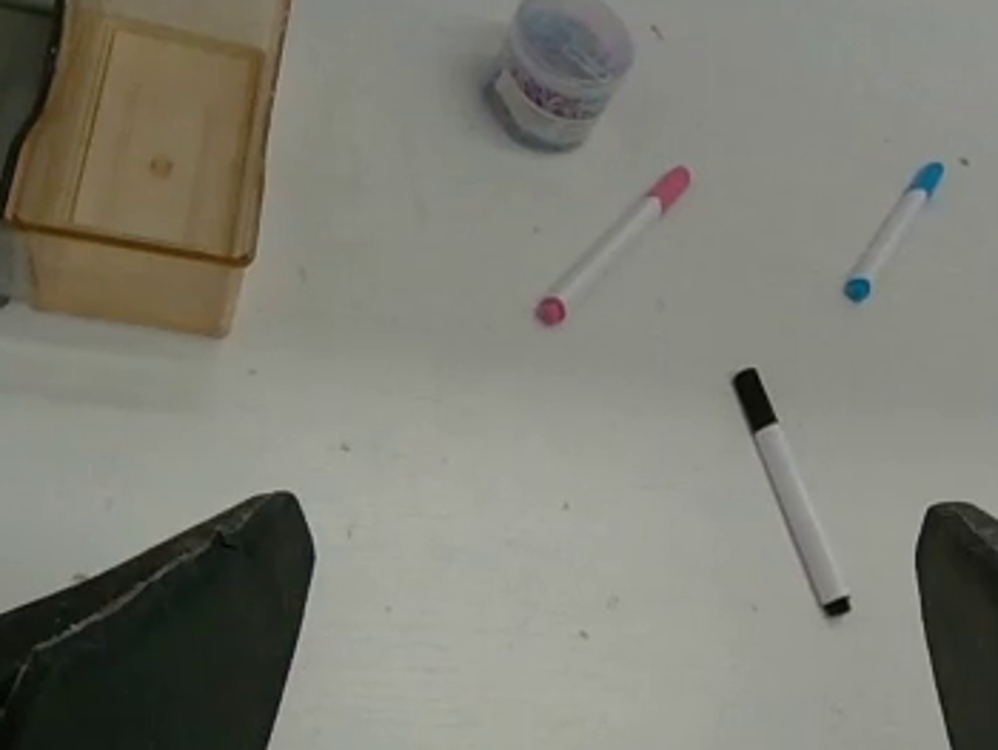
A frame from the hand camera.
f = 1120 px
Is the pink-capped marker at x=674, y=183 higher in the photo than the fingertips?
yes

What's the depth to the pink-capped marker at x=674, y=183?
57.3 centimetres

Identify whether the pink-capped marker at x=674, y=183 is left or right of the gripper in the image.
right

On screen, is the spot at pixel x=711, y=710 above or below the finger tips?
below

